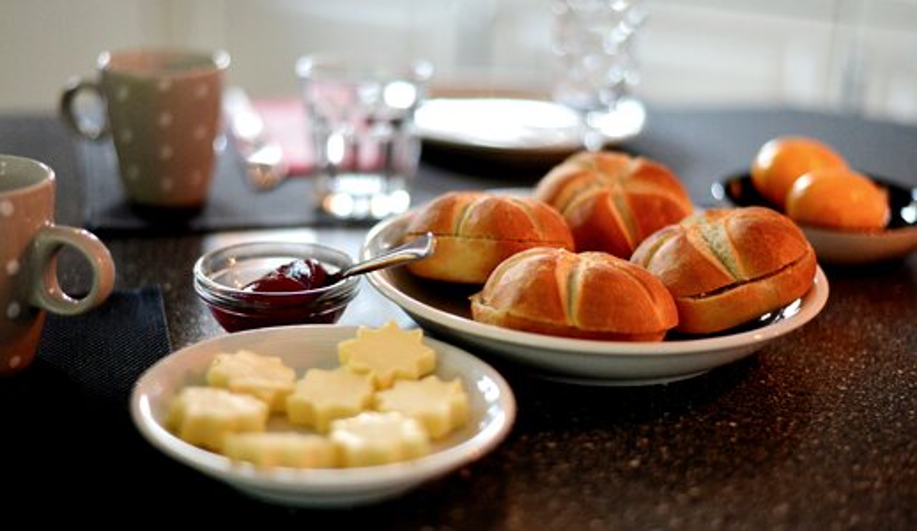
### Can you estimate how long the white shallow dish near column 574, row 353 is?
roughly 8.5 inches

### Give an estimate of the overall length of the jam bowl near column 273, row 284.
roughly 3.3 inches

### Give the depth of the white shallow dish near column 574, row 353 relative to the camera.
roughly 33.3 inches

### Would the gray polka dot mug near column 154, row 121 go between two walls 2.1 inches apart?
no

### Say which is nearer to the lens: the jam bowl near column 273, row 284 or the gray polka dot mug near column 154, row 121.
the jam bowl

